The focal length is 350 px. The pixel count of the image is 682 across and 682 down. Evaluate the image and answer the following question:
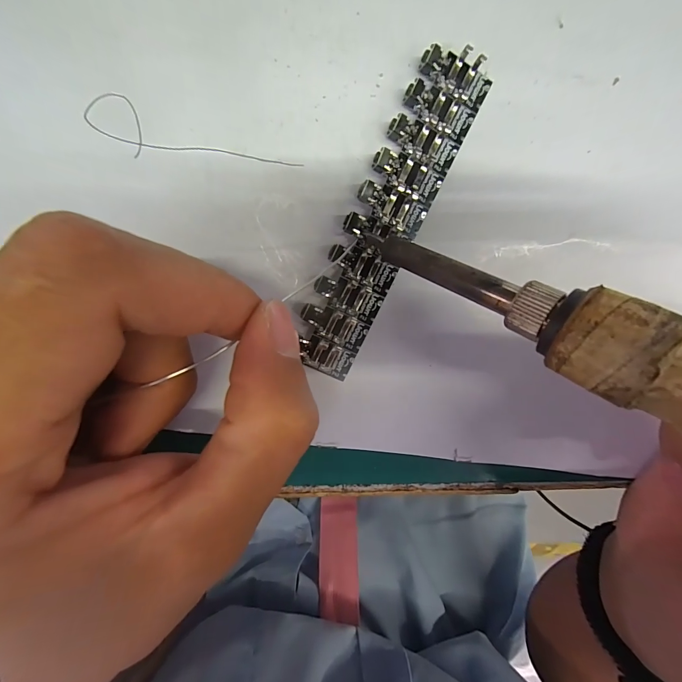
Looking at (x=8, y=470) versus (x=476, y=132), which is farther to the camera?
(x=476, y=132)

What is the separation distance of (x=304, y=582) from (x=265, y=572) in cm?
3.0

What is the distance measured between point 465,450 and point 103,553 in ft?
0.365

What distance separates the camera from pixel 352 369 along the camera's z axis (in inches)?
4.91

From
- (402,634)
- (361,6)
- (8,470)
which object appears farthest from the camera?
(402,634)

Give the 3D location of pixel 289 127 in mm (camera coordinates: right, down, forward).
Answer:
(-17, -70, 114)

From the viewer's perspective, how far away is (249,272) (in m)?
0.118

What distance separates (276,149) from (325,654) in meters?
0.259

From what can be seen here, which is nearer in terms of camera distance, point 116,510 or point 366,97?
point 116,510

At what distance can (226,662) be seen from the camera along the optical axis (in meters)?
0.195

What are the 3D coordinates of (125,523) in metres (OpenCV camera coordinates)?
(-0.044, 0.037, 0.072)

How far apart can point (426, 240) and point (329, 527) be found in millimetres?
256

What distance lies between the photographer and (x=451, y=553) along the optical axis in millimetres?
313

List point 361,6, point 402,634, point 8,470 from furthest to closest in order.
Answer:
point 402,634 > point 361,6 > point 8,470

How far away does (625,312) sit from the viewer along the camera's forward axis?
2.61 inches

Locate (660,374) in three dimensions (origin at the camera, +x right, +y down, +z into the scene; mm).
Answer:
(57, 6, 62)

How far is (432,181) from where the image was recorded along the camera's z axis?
116mm

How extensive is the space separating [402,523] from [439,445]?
21.1 cm

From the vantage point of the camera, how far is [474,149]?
116mm

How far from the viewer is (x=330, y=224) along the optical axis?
0.119 meters

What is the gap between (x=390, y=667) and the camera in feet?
0.677

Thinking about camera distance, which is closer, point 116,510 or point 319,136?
point 116,510

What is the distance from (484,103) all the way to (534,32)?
0.087 ft
